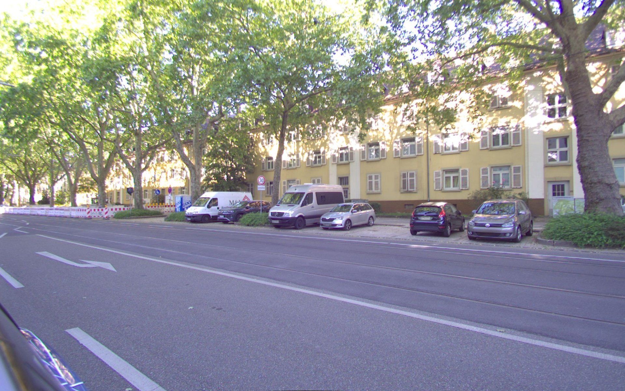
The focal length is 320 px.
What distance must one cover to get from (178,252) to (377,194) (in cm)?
2280

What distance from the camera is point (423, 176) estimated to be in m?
27.3

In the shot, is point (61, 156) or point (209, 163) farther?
point (61, 156)

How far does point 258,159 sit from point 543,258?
34596 mm

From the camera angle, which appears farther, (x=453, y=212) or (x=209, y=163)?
(x=209, y=163)

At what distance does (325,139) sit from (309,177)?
13.9 ft

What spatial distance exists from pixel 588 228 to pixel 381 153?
19662mm

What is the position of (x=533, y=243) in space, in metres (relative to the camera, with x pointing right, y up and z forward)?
(8.04, -1.72, 11.57)

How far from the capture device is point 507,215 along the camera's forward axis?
12.2 meters

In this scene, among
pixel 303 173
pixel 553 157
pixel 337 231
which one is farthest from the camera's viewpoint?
pixel 303 173

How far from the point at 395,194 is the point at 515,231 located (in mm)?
17214

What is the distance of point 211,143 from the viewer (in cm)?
4009

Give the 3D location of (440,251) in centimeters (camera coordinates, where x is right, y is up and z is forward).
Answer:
(379, -158, 928)

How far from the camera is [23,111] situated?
1149 inches

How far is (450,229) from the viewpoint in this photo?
46.1ft

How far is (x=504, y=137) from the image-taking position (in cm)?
2409

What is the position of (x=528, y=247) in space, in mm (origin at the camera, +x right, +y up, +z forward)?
(7604, -1761, 11162)

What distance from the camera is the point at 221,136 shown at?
126 feet

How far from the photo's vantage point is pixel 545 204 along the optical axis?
2197 cm

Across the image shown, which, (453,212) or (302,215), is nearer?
(453,212)

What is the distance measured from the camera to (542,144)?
72.7 ft

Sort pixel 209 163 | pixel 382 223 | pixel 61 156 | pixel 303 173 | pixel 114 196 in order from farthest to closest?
pixel 114 196 → pixel 61 156 → pixel 209 163 → pixel 303 173 → pixel 382 223

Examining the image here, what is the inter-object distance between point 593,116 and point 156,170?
56325 mm
